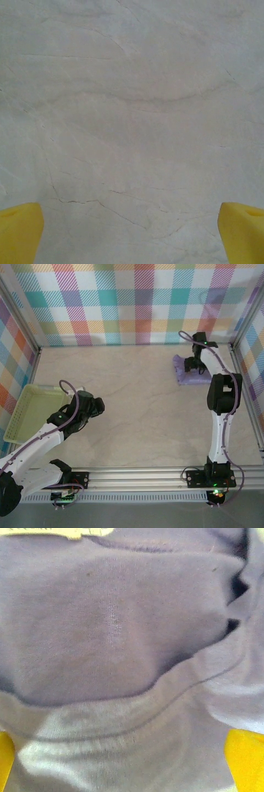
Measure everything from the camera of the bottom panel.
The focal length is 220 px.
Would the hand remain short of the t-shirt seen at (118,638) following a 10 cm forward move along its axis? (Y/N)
N
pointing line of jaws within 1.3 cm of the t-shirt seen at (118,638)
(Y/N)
N
